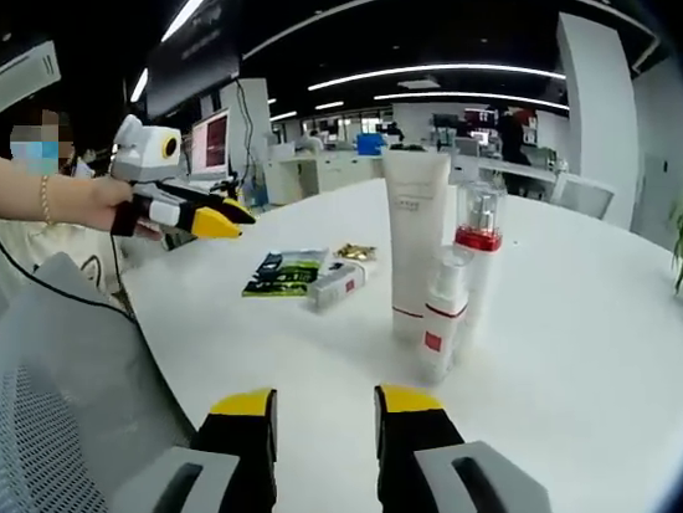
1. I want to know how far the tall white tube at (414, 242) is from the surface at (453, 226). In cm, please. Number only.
41
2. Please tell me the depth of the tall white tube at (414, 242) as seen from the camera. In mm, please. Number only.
230
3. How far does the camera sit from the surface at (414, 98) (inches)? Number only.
195
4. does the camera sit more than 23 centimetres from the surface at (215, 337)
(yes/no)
yes
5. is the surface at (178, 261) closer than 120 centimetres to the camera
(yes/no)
yes
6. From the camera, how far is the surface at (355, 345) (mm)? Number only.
270
